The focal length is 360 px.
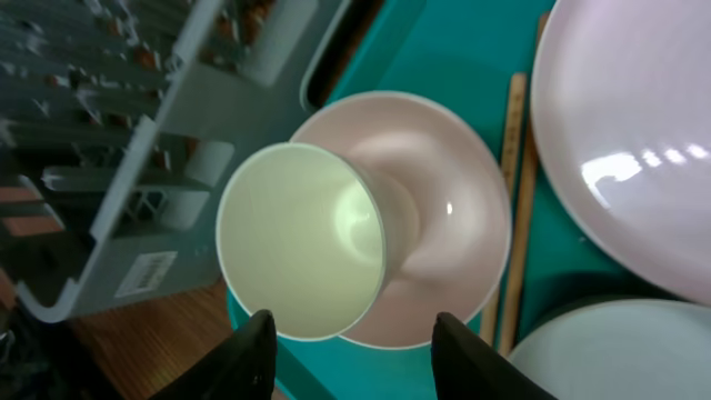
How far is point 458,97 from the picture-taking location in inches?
7.79

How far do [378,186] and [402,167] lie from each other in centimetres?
5.6

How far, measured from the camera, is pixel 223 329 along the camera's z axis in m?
0.274

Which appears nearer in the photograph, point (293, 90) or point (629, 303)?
point (629, 303)

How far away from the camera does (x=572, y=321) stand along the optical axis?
168 mm

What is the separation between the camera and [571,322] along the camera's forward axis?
0.168 m

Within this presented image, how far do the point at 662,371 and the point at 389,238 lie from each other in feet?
0.468

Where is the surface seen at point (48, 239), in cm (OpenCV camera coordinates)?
(-18.9, 2.5, 22.2)

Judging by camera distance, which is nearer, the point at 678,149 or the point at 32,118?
the point at 678,149

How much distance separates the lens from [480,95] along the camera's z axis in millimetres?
193

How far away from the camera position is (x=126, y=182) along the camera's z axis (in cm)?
16.2

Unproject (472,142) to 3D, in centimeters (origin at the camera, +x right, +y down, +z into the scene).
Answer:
(5.1, -2.4, 15.3)

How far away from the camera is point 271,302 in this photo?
0.497ft

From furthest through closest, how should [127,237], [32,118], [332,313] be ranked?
1. [32,118]
2. [127,237]
3. [332,313]

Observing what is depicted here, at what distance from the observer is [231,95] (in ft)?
0.566

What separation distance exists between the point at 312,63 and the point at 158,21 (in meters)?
0.156

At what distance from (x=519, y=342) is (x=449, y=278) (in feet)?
0.169

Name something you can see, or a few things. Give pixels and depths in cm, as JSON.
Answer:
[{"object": "small white cup", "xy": [298, 238], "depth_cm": 17.9}, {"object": "pale pink bowl", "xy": [444, 223], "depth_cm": 20.0}, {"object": "chopsticks", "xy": [523, 211], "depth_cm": 18.2}, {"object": "grey-green bowl", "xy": [611, 361], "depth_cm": 16.6}, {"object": "white plate", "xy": [633, 146], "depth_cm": 16.2}]
